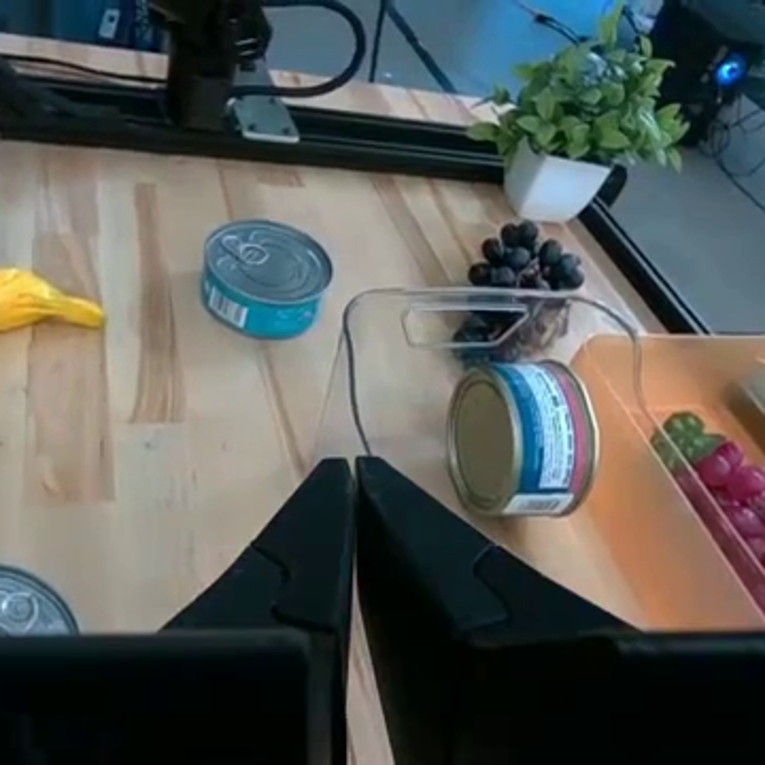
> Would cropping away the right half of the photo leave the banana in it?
yes
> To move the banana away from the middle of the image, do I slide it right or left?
left
